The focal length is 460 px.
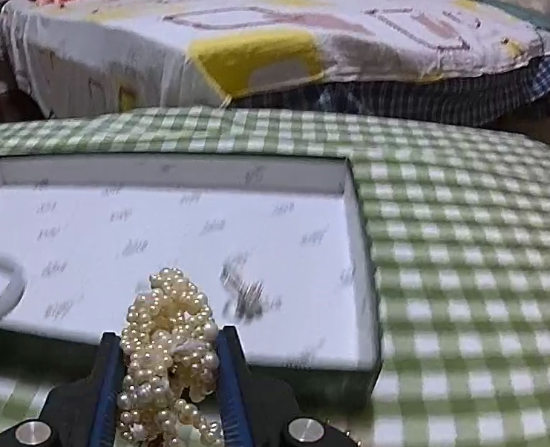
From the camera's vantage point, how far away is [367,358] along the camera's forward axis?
0.22 metres

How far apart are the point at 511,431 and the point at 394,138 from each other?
40.9 cm

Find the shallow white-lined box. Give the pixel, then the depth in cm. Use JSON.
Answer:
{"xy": [363, 246], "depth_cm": 27.7}

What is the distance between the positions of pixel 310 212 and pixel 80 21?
35.33 inches

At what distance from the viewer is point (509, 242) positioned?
33.8cm

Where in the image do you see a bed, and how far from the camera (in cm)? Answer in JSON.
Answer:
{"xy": [255, 38], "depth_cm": 64.8}

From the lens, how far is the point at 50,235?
325mm

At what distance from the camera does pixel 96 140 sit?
469 mm

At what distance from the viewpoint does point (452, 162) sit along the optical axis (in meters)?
0.44

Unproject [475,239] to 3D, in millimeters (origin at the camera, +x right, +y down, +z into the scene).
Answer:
(162, 11, 340)

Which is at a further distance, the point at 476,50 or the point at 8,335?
the point at 476,50

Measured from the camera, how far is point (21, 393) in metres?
0.20

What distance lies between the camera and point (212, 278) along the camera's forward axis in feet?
0.96

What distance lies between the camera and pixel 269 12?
88.5 centimetres

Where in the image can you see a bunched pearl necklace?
[174,364]

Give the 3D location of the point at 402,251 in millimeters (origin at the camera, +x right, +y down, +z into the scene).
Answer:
(95, 19, 325)

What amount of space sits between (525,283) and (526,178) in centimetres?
18.2

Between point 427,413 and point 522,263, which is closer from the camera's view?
point 427,413

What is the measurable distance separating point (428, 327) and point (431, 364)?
0.093 feet

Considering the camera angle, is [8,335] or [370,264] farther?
[370,264]
